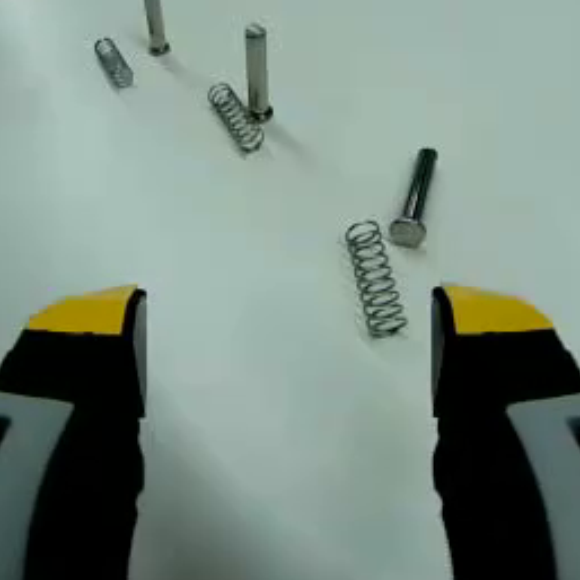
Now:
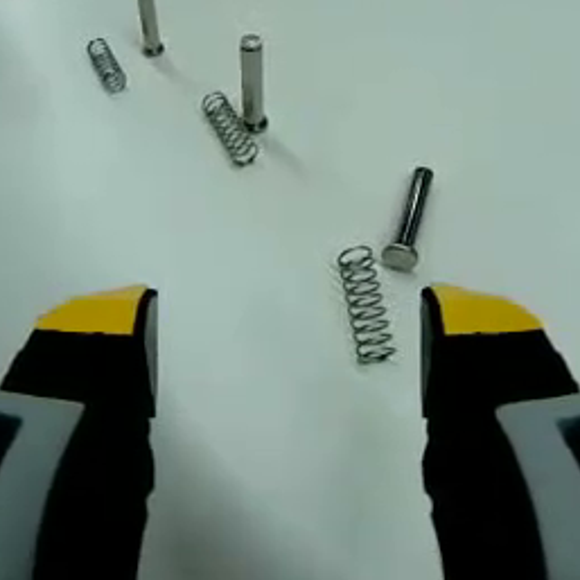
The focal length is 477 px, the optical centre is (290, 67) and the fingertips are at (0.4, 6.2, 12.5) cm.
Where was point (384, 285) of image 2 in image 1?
[393, 260]
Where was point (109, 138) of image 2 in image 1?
[115, 132]
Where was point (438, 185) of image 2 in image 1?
[442, 166]
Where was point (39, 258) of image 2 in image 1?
[42, 250]
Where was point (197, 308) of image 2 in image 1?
[199, 295]
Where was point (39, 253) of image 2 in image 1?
[42, 246]
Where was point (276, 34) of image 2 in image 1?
[279, 32]
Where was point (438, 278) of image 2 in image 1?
[449, 278]
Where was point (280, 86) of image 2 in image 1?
[284, 79]
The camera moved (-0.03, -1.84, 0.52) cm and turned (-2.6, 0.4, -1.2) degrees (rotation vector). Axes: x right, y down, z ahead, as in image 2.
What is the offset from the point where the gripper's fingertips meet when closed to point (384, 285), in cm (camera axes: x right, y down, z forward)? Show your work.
Match in image 1: (393, 260)
Lens distortion: too large to triangulate
Depth by eye ≈ 19.3 cm
Right of the camera ≈ 4.2 cm
Down from the camera ≈ 9.7 cm
Offset = (right, down, depth) - fingertips = (4.2, 9.7, 19.3) - (0.4, 6.2, 12.5) = (3.8, 3.5, 6.8) cm
If I closed now, would that point be between the fingertips? no
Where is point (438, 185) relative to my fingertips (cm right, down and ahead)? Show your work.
Match in image 1: (442, 166)
Lens distortion: small
With the camera's turn undone = (442, 166) rotated by (2.6, -0.4, 1.2) degrees = (435, 147)
Shift in y = 147 - 185 = -38 px
Pixels from centre = 147 - 67 = 80 px
Depth = (focal length · move down - pixels from centre · move ahead) / shift = (477 · (-1.84) - 80 · 0.52) / (-38) = (-877.68 - 41.6) / (-38) = -919.28 / (-38) = 24.2 cm
Right of the camera ≈ 7.9 cm
Down from the camera ≈ 6.3 cm
Offset = (right, down, depth) - fingertips = (7.9, 6.3, 24.2) - (0.4, 6.2, 12.5) = (7.5, 0.1, 11.7) cm
If I closed now, would that point be between the fingertips? no
